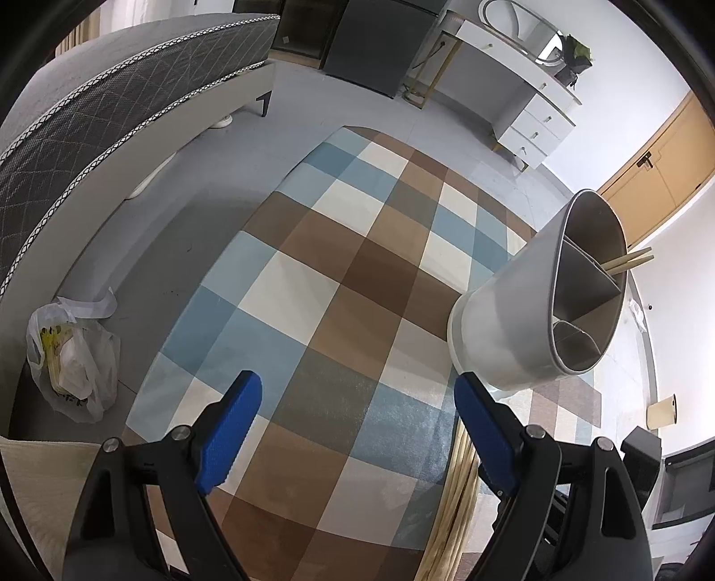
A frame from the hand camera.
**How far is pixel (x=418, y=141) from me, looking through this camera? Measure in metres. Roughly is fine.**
1.11 meters

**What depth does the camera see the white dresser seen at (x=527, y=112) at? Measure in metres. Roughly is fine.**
1.08 meters

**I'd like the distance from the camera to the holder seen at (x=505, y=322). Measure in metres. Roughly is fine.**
0.17 meters

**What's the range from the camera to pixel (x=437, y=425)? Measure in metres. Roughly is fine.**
0.21 meters

